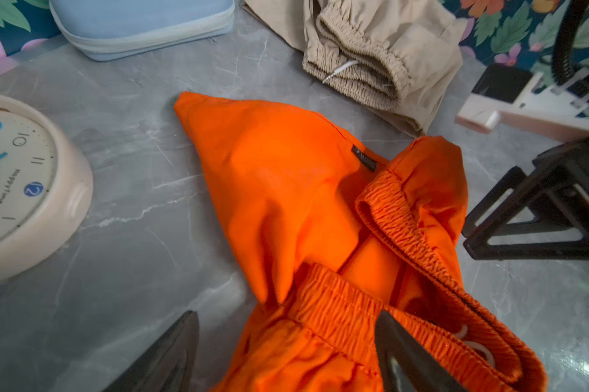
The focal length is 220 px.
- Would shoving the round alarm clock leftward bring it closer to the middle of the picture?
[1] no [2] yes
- 1
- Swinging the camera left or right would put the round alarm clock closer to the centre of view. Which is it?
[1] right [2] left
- 2
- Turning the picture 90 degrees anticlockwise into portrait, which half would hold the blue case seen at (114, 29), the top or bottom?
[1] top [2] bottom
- 2
